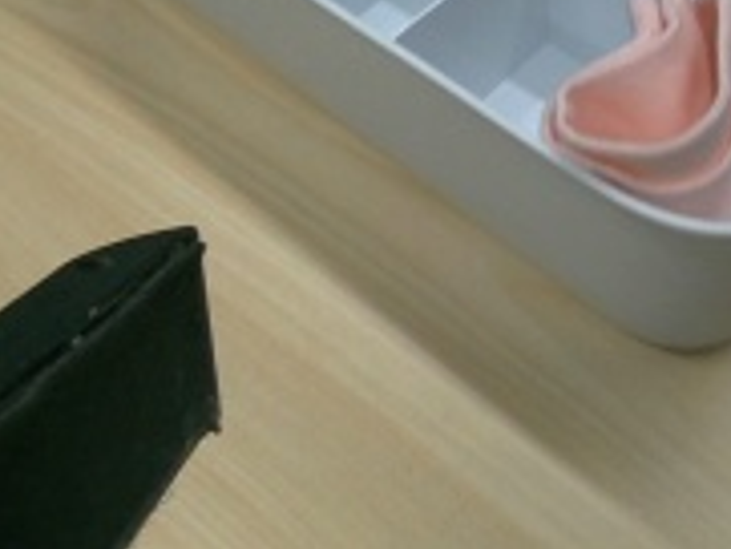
What is the true 3D distance from the pink folded cloth @ (700, 111) to point (248, 458)? (Unit: millimetres) Use a full sentence. Answer: A string stretched from the pink folded cloth @ (700, 111) to point (248, 458) would measure 151 millimetres.
Camera distance of the pink folded cloth @ (700, 111)? (Unit: millimetres) Tell me briefly. Answer: The depth at the pink folded cloth @ (700, 111) is 177 millimetres.
Which of these two is further from the camera: point (450, 14), point (652, 232)? Use a full sentence. Answer: Of point (450, 14) and point (652, 232), the one sitting further away is point (450, 14).
Now find how far point (450, 14) is from point (337, 526). (Unit: millimetres) Tell me briefly. Answer: The distance separating point (337, 526) and point (450, 14) is roughly 145 millimetres.
Is point (248, 458) further back in the scene than point (712, 215)? Reply YES or NO. Answer: YES.
Do you think point (510, 54) or point (337, 526) is closer to the camera? Use a full sentence. Answer: Between point (337, 526) and point (510, 54), the nearer to the camera turns out to be point (337, 526).
Please verify whether the lens is less than 500 millimetres from point (636, 300). Reply YES or NO. Answer: YES.
